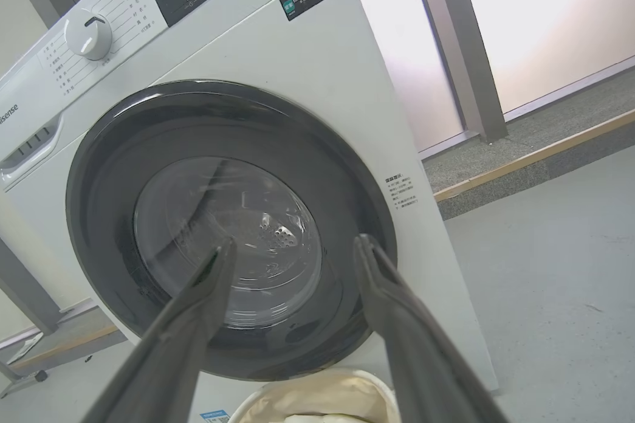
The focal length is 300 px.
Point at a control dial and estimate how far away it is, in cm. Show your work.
Location: (88, 35)
Endpoints: (77, 54), (94, 13)
Apparent size = √((94 − 77)² + (54 − 13)²) = 44 px
Actual size ≈ 5.6 cm
Distance from the camera = focal length × actual size / apparent size = 300 × 5.6 / 44 = 38.2 cm
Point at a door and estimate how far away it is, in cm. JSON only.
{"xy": [109, 143], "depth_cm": 39.0}
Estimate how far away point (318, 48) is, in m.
0.334
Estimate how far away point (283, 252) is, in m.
0.493
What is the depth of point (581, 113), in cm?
100.5
